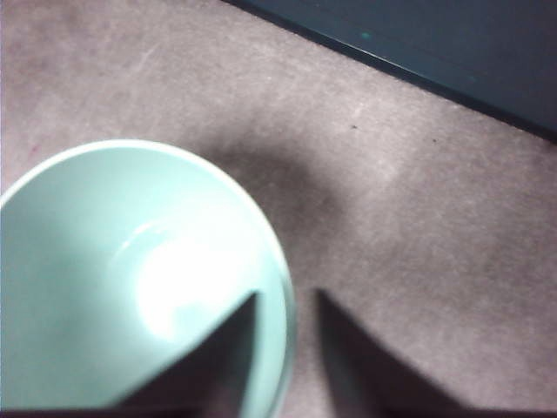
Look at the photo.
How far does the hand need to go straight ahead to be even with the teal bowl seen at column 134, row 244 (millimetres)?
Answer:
54 millimetres
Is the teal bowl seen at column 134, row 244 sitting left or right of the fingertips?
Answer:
Left
